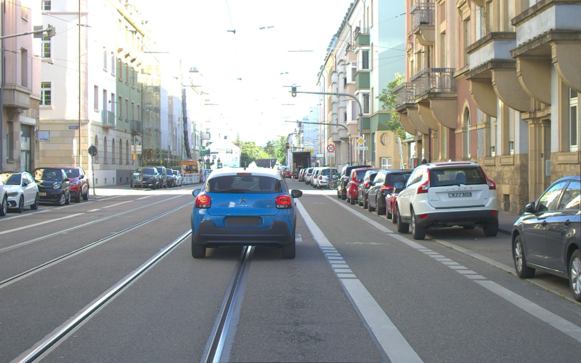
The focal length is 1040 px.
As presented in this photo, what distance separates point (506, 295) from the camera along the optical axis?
12540 millimetres

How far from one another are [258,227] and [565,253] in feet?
16.6

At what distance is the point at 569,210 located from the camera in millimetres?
12583

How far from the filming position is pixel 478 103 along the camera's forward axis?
38.4 m

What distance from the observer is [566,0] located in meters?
22.5

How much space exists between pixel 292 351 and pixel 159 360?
44.4 inches

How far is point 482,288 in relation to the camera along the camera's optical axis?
13310 millimetres

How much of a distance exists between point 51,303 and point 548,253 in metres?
6.23

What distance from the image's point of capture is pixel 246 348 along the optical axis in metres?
8.66

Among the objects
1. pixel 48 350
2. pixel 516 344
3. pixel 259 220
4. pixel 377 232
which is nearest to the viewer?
pixel 48 350

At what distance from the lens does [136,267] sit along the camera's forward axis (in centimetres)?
1554

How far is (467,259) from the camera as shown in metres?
17.4

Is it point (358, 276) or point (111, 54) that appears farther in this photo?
point (111, 54)

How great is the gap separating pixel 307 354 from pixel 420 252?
1058 cm

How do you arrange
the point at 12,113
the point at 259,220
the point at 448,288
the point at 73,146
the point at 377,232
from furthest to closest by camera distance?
the point at 73,146 > the point at 12,113 > the point at 377,232 > the point at 259,220 > the point at 448,288

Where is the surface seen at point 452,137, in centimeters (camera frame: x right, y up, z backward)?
(690, 167, -4360)

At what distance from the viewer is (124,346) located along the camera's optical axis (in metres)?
8.72

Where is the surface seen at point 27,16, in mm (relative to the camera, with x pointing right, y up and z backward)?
(-12319, 7558, -48849)

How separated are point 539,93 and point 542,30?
1985 mm

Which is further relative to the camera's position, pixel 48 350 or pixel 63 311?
pixel 63 311

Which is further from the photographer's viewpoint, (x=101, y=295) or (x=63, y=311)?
(x=101, y=295)

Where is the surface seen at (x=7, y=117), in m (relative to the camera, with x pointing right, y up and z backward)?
(-12.99, 2.75, -47.89)

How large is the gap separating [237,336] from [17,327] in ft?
7.09
